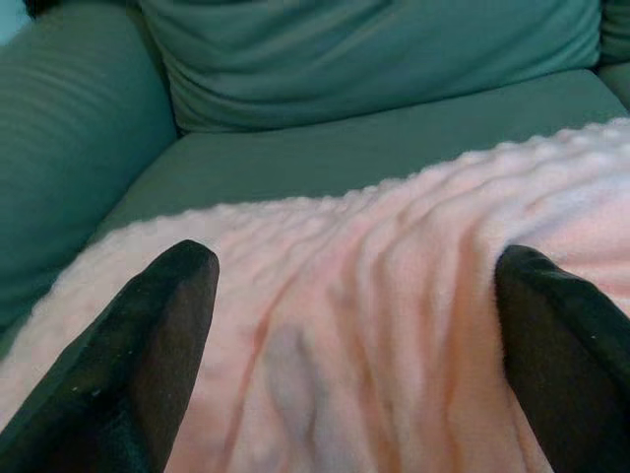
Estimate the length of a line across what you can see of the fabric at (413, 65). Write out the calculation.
Actual size: about 50.4 cm
Endpoints: (166, 65), (593, 65)
Apparent size = 593 - 166 = 427 px
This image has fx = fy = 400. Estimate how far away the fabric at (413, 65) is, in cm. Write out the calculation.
Distance = focal length * actual size / apparent size = 400 * 50.4 / 427 = 47.2 cm
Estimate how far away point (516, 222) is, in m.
0.10
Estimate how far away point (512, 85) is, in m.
0.43
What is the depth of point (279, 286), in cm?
16.4
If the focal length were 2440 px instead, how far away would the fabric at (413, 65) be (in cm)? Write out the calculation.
Distance = focal length * actual size / apparent size = 2440 * 50.4 / 427 = 288.0 cm
